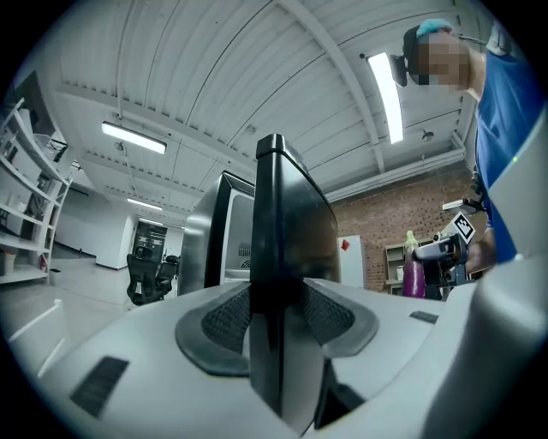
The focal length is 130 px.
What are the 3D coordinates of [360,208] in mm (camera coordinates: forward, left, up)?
(2537, -1866, 202)

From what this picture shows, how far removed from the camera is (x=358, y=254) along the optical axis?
1837 millimetres

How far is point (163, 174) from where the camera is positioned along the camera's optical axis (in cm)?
247.2

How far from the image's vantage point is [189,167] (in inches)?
93.33

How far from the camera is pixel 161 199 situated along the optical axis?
11.378 ft

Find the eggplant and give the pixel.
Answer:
(413, 274)

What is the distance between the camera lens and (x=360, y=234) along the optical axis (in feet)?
7.878

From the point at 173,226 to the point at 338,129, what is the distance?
5489 mm

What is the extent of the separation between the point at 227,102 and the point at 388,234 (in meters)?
3.404

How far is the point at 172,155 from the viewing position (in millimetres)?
1984

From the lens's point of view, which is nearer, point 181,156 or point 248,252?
point 248,252

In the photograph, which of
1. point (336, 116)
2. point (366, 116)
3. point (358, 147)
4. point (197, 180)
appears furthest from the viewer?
point (197, 180)

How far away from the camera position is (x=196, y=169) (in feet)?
8.027

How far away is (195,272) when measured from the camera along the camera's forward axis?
0.188 m

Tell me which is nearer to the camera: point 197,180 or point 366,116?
point 366,116

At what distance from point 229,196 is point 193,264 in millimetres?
140

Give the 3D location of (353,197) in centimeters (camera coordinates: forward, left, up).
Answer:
(270.4, -180.6, 47.0)

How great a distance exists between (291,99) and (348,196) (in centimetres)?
224.9
